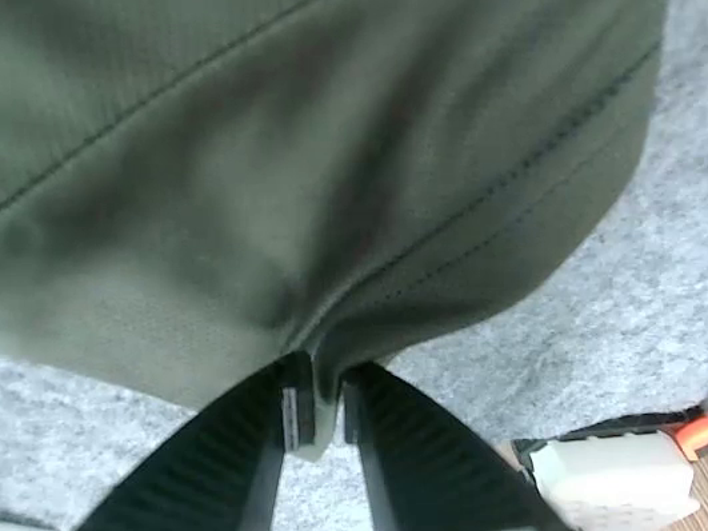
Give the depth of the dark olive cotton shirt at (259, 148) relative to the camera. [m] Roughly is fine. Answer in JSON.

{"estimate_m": 0.11}

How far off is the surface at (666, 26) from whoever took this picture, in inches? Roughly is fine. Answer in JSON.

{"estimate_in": 4}

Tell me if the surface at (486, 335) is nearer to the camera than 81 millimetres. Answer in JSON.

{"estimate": false}

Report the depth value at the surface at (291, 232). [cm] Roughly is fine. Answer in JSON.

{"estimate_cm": 12}

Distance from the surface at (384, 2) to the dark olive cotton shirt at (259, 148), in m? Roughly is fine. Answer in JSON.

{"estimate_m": 0.03}

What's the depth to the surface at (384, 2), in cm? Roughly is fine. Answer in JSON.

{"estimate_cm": 9}

